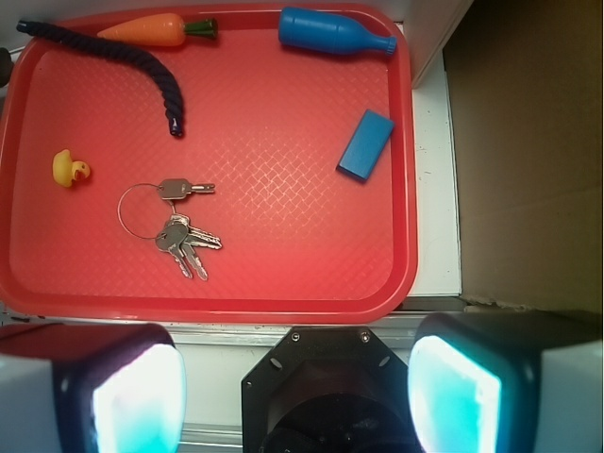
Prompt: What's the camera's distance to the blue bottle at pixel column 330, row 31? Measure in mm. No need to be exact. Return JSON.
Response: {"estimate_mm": 283}

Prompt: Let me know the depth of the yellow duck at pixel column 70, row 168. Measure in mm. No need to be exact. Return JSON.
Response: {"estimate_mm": 286}

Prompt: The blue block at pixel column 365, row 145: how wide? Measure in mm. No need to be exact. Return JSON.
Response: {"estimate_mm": 28}

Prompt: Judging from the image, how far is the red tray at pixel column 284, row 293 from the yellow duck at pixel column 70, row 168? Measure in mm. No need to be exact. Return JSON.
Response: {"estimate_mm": 235}

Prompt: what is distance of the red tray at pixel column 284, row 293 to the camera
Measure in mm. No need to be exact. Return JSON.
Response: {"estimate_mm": 283}

